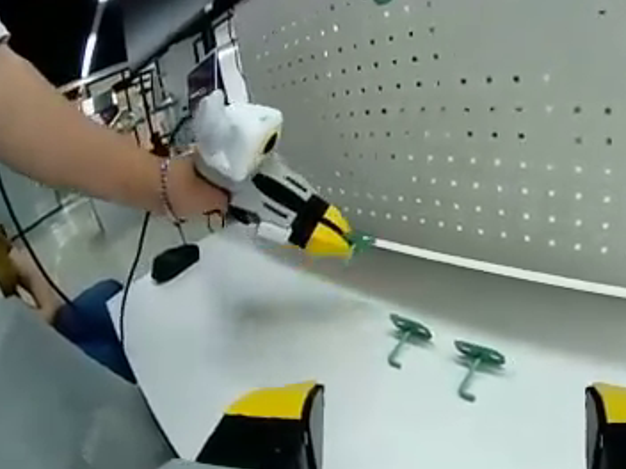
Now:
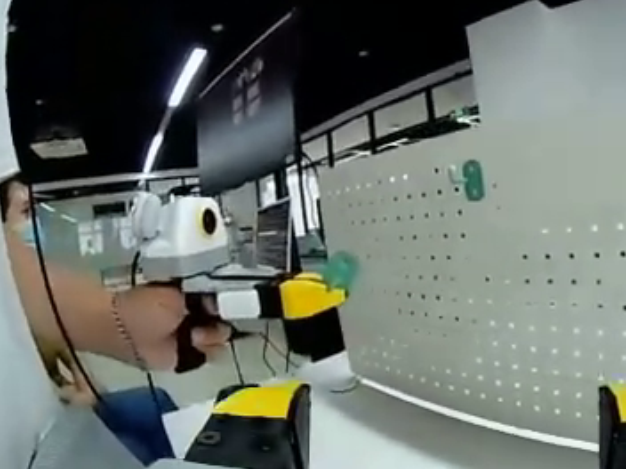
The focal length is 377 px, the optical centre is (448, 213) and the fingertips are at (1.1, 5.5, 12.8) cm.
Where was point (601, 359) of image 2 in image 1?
[526, 194]
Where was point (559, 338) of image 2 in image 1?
[479, 169]
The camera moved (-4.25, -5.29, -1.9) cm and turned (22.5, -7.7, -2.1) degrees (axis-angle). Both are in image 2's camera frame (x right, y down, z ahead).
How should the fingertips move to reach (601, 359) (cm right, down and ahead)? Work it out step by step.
Same point in image 1: (526, 194)
Lens distortion: too large to triangulate
Estimated depth: about 33.3 cm
Right of the camera: about 15.3 cm
Down from the camera: about 14.6 cm
From the fingertips = (right, down, depth) - fingertips = (15.3, 14.6, 33.3) - (1.1, 5.5, 12.8) = (14.2, 9.1, 20.5) cm
Between the fingers? no
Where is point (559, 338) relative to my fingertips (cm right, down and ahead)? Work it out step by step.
Same point in image 1: (479, 169)
Lens distortion: too large to triangulate
Estimated depth: about 36.2 cm
Right of the camera: about 11.5 cm
Down from the camera: about 12.9 cm
From the fingertips = (right, down, depth) - fingertips = (11.5, 12.9, 36.2) - (1.1, 5.5, 12.8) = (10.4, 7.4, 23.4) cm
Between the fingers? no
